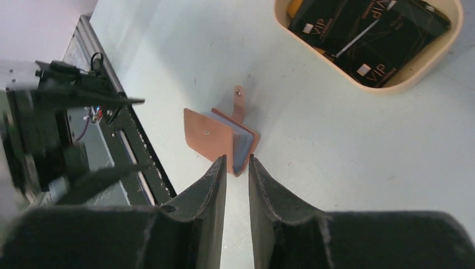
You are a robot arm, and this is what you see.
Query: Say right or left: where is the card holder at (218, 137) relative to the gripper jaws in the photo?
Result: Left.
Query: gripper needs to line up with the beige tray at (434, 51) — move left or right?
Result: Right.
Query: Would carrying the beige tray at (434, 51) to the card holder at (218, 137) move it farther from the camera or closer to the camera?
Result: Farther.
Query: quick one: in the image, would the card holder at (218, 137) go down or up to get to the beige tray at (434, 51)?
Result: Up.
